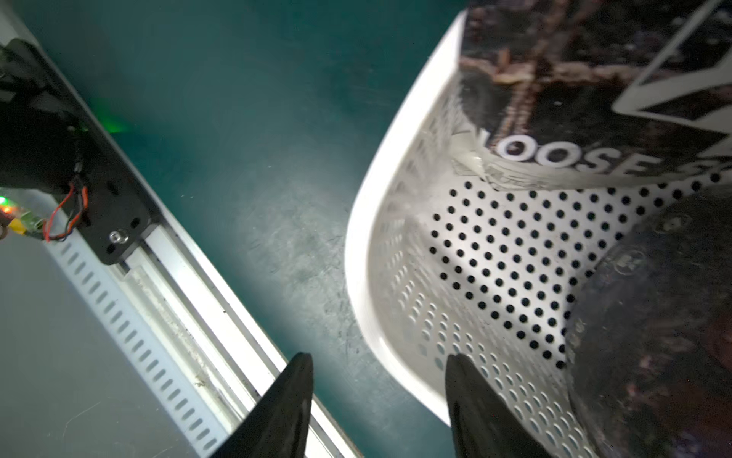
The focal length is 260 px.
Would you say the spot at pixel (270,280) lies more than 0.3 meters from where the camera is? Return a boolean.
Answer: false
What's the camera depth reading for the spot at pixel (478,60)? Report lengths in metres. Number only.
Answer: 0.084
distance camera the spot at pixel (558,36)
Report lengths in metres. Number only.
Answer: 0.072
Distance of the spot at pixel (529,224) from the lens? Report lengths in metres. Number only.
Answer: 0.193
